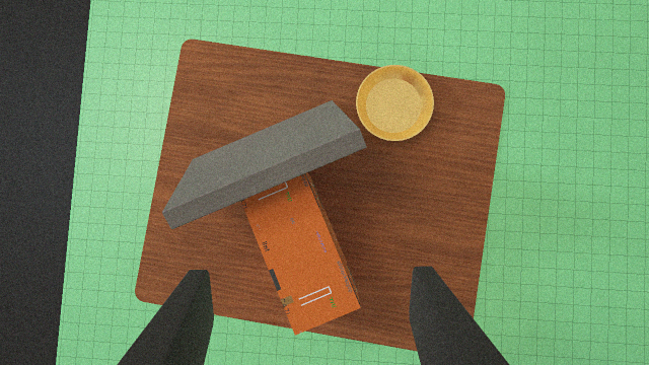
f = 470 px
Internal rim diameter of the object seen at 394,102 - 0.056m
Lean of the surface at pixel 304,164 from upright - 66 deg
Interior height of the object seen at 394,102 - 0.009m
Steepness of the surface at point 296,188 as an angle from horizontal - 0 deg
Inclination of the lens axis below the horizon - 85 deg
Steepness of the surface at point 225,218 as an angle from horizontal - 0 deg
